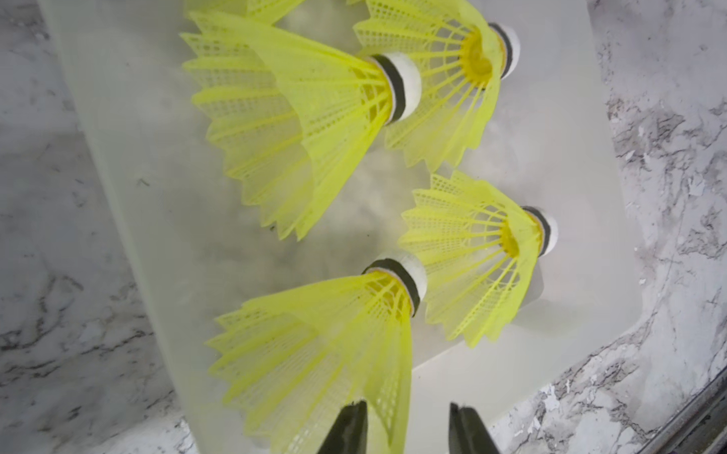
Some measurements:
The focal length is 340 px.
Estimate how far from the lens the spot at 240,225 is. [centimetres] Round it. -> It's 14 centimeters away.
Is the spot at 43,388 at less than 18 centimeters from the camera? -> yes
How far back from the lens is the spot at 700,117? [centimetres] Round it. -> 25 centimeters.
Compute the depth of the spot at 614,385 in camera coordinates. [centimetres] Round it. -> 21 centimeters from the camera.
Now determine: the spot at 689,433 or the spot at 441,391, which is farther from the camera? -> The spot at 689,433, by depth.
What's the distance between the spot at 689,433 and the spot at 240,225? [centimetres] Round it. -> Straight line: 36 centimeters.
